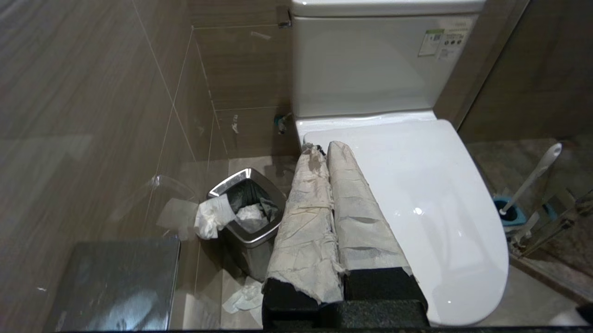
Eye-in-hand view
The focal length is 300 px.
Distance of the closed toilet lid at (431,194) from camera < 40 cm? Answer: nope
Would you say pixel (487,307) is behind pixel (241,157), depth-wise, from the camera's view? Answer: nope
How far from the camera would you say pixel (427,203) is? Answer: roughly 63.8 cm
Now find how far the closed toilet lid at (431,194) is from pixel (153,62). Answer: roughly 61.5 cm
